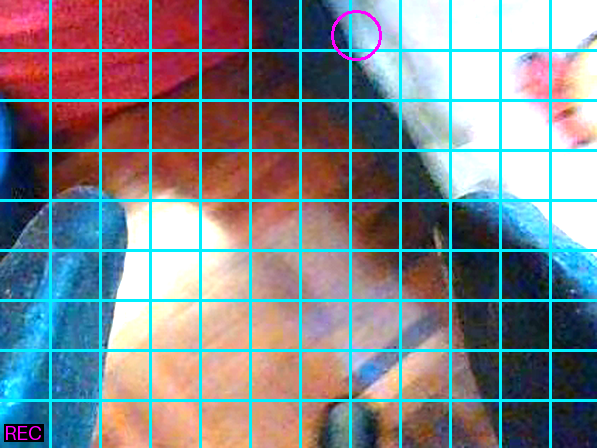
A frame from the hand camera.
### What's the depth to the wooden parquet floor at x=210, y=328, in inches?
26.8

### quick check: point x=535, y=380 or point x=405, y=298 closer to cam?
point x=535, y=380

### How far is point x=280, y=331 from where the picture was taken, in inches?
26.8

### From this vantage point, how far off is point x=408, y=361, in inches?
26.7

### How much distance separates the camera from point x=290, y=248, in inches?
27.5

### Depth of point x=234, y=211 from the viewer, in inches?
27.9

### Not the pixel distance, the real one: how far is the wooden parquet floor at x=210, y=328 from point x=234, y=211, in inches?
5.7

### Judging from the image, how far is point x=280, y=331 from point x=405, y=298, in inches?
6.0

